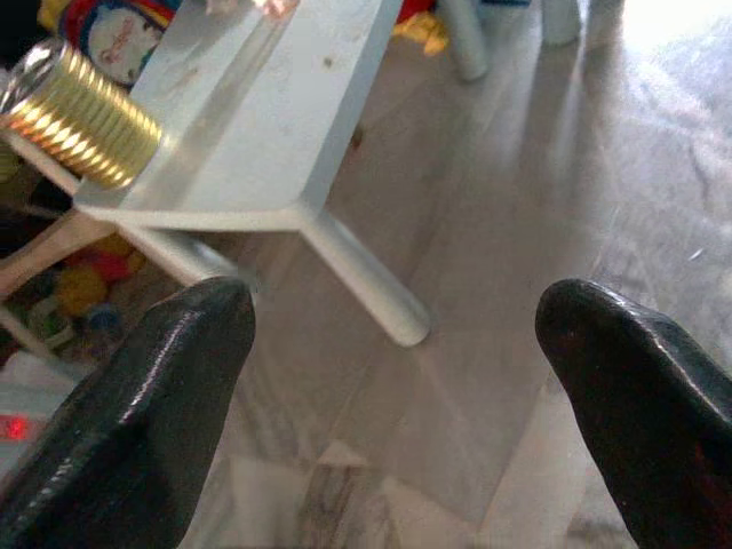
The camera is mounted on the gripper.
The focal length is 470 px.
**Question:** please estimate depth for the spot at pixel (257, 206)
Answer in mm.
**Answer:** 555 mm.

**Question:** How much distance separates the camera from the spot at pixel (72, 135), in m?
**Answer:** 0.640 m.

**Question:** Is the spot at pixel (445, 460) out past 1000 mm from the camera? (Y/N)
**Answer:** N.

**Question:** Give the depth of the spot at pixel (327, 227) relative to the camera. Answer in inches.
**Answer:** 23.5 in.

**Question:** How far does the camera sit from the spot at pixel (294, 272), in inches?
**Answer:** 41.3 in.

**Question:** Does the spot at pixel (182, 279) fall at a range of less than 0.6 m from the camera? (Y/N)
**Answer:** N.

